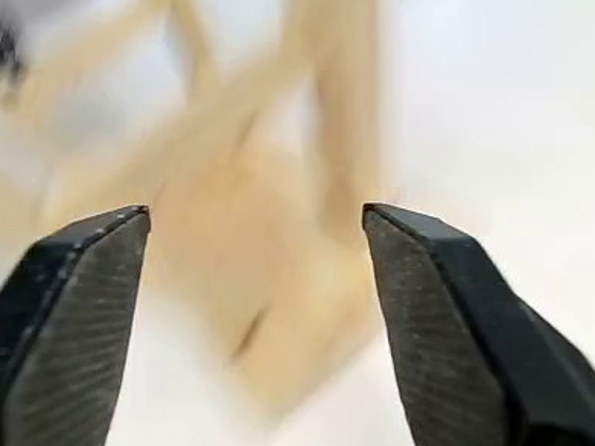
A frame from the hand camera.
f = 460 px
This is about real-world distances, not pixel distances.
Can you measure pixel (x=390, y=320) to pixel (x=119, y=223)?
Roughly 0.055 m in a straight line.
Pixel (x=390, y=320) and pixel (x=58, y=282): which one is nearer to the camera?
Pixel (x=58, y=282) is closer.
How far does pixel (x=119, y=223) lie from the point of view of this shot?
Somewhere near 0.084 m.
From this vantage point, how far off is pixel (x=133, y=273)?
I'd say 0.092 m.
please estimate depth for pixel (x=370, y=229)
0.102 m, roughly.
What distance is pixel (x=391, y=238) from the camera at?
Its depth is about 0.089 m.
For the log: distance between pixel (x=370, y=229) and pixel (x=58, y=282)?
Best guess: 0.064 m.
